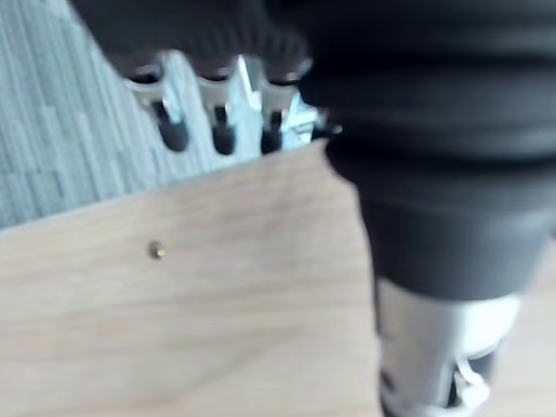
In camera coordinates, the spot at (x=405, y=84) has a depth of 45 mm.
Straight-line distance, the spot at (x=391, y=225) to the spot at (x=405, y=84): 24 mm.
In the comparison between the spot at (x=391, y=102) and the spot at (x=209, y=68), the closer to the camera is the spot at (x=391, y=102).
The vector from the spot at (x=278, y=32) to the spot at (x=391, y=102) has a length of 28 mm.
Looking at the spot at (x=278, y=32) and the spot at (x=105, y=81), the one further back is the spot at (x=105, y=81).
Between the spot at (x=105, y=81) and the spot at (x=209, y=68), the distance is 1338 mm.
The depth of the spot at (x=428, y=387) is 70 mm.
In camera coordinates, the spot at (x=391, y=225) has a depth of 58 mm.
